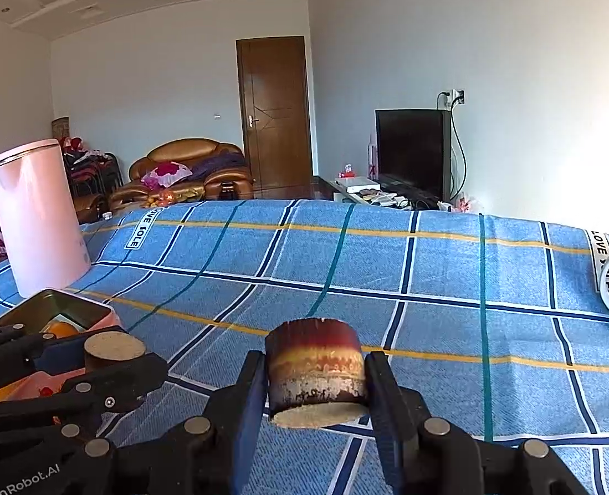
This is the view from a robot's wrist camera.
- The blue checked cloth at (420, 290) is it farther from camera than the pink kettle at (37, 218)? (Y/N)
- N.
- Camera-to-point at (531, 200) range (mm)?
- Around 1124 mm.
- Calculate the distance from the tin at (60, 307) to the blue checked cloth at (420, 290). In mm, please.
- Around 380 mm.
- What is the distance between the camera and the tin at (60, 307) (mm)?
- Around 298 mm.
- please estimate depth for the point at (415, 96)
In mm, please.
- Around 1859 mm.
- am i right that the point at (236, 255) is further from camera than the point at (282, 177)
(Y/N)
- N.
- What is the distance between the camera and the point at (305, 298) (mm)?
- Around 331 mm.
